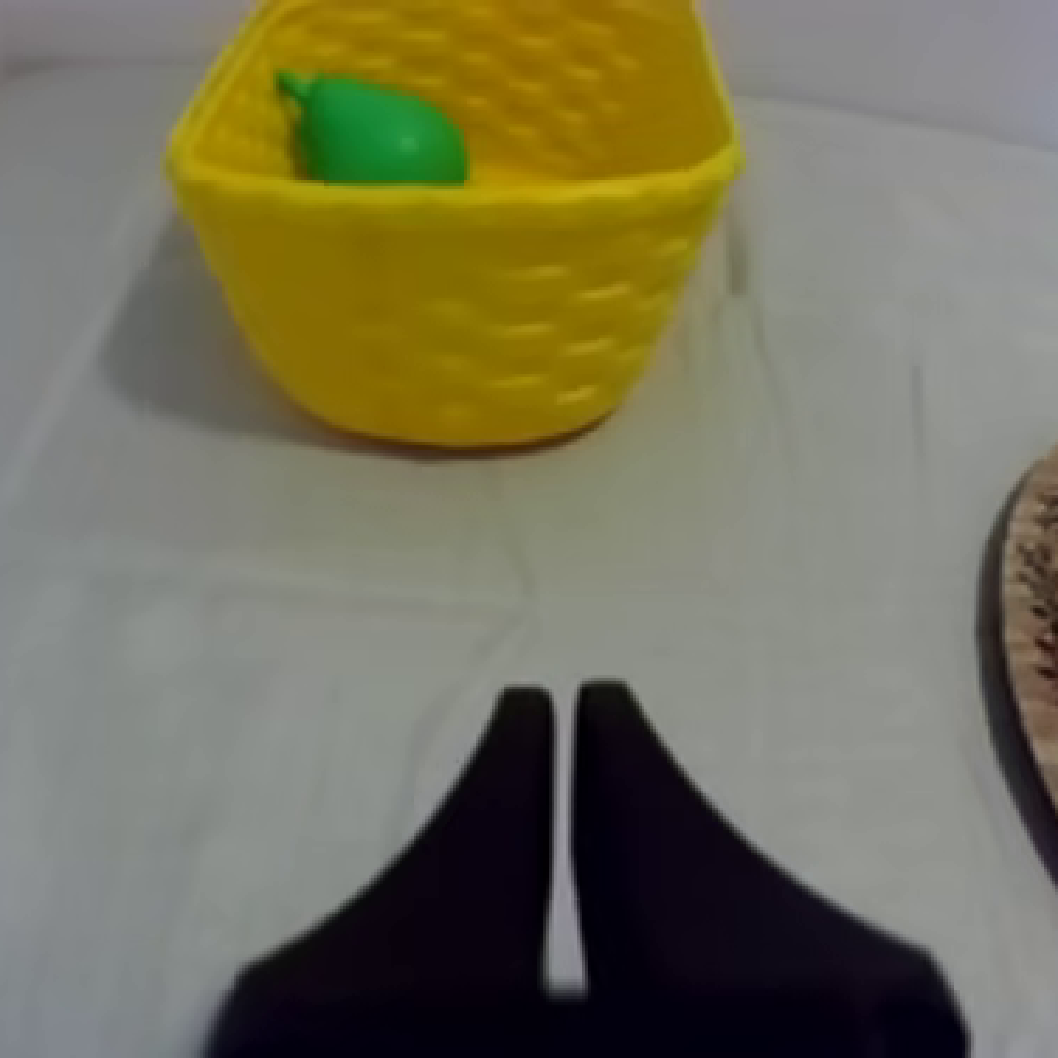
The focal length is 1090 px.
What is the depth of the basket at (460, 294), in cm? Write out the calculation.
True span: about 17.2 cm
Edges: (192, 225), (713, 225)
Apparent span = 713 - 192 = 521 px
Depth = focal length * true span / apparent span = 1090 * 17.2 / 521 = 36.0 cm
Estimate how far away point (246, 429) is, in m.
0.413
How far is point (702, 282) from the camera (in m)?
0.494
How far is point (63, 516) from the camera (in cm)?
37.7
